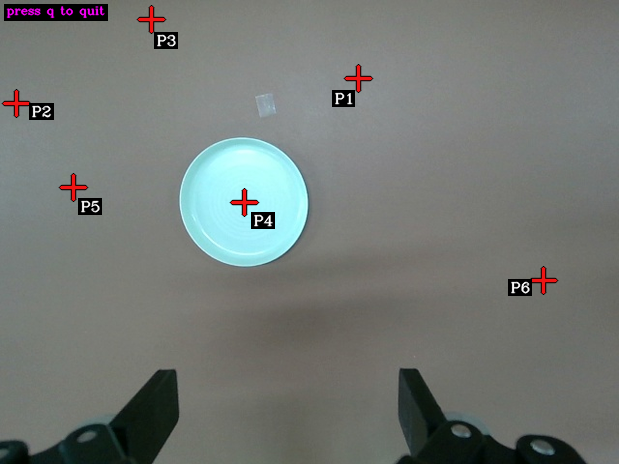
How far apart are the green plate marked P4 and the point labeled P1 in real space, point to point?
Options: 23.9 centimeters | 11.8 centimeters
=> 23.9 centimeters
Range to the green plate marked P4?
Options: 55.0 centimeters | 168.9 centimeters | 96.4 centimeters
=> 55.0 centimeters
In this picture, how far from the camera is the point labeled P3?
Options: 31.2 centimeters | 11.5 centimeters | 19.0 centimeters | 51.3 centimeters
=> 51.3 centimeters
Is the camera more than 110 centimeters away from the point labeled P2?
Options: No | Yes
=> No
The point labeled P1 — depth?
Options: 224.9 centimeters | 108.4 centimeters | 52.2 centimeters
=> 52.2 centimeters
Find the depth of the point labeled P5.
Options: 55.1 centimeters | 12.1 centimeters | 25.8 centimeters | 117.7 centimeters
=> 55.1 centimeters
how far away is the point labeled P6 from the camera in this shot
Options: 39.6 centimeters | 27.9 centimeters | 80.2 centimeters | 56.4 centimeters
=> 56.4 centimeters
